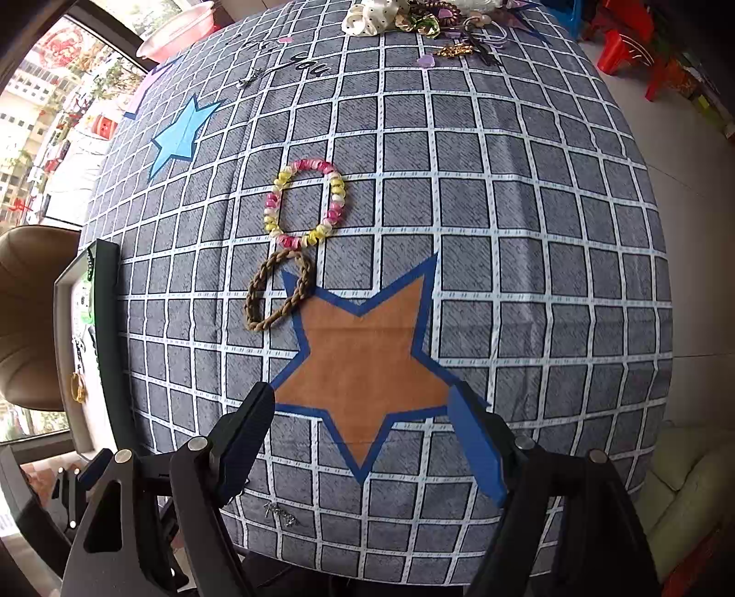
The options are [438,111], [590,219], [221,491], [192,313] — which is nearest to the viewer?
[221,491]

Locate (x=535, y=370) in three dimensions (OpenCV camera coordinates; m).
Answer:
(0.117, 0.038, 0.160)

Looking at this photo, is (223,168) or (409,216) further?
(223,168)

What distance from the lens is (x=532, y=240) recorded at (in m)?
0.16

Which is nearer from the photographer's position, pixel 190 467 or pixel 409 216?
pixel 190 467

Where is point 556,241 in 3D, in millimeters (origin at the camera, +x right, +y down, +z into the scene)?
(138, -50, 160)

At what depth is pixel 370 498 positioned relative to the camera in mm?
178

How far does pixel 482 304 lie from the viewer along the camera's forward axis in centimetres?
17.0

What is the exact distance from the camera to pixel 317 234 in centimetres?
19.0

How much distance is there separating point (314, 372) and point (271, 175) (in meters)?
0.16

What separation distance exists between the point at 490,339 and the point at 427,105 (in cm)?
18.9

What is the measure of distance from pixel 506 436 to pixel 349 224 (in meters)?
0.16

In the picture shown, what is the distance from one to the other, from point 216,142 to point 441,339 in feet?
0.92

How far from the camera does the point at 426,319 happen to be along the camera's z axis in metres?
0.18

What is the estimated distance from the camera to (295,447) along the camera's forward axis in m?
0.19

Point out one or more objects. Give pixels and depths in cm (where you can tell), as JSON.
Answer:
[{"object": "small silver charm", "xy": [280, 511], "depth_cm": 19.3}, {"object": "braided brown bracelet", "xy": [278, 291]}, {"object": "brown star", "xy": [362, 362], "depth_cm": 18.4}, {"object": "pink-and-yellow bead bracelet", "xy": [305, 204]}, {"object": "white scrunchie", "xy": [367, 20]}]

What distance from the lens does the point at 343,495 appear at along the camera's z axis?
0.18 meters

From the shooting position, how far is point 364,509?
17.9 cm
